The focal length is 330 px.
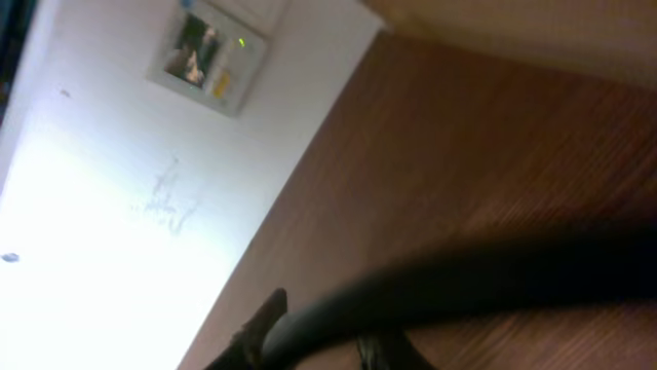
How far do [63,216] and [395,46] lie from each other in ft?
1.815

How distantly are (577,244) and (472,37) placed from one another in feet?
0.741

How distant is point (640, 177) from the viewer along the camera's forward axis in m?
0.212

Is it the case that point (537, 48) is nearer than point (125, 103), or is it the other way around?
point (537, 48)

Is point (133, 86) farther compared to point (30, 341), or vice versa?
point (30, 341)

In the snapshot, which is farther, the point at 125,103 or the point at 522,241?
the point at 125,103

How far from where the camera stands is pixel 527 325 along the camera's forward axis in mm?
234

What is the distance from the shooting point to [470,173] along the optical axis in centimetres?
31.2

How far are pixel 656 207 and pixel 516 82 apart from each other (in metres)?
0.152

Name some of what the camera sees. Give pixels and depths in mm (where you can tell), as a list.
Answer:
- dark cord (462,283)
- small panel (210,56): 454 mm

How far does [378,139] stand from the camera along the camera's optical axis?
17.24 inches

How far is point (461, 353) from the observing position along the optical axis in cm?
26.3

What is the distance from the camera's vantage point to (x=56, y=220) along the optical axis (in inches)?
19.50

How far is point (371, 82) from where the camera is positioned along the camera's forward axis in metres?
0.497

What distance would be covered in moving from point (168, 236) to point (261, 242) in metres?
0.158

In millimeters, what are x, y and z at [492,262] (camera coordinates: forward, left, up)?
(267, -134, -63)

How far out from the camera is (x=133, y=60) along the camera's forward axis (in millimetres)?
432

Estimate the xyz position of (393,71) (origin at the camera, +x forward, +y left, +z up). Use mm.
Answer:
(462, -94, 157)
